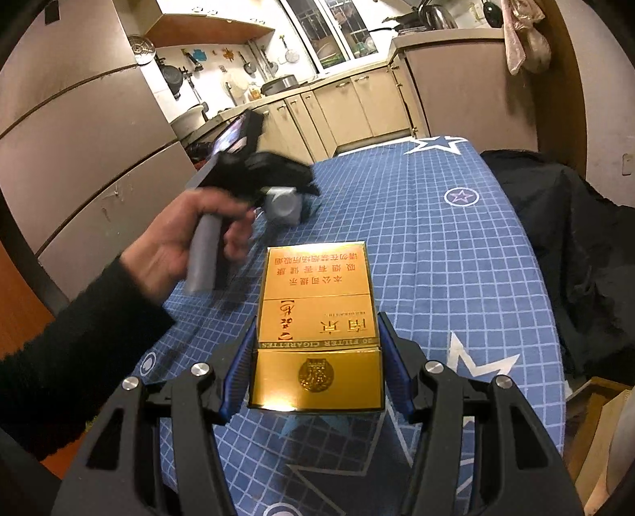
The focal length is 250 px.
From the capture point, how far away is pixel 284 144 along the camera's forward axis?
1380mm

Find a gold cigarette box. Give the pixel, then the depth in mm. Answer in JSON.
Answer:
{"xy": [316, 317], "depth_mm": 103}

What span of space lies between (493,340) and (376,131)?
8.033ft

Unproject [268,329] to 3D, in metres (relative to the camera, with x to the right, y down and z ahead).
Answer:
(-0.021, 0.031, 0.102)

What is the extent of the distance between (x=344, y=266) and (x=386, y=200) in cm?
20.2

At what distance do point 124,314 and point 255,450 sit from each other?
0.15 meters

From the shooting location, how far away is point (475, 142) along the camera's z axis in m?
0.75

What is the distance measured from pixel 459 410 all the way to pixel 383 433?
3.13 inches

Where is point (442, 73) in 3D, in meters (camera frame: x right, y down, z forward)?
(0.447, -0.661, 0.618)

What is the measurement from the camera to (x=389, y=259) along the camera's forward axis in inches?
8.41

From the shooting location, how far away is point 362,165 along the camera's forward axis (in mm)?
419

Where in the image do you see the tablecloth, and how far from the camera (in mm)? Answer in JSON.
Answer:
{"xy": [437, 236], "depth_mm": 209}

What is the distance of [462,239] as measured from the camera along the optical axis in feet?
0.63

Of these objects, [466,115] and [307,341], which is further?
[466,115]

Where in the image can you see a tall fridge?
(72, 155)

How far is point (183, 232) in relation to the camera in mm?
193

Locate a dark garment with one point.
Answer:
(559, 236)

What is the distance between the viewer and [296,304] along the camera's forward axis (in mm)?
108

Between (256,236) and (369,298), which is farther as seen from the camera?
(256,236)

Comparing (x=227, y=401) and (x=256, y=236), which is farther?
(x=256, y=236)

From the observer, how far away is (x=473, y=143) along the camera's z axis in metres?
0.76
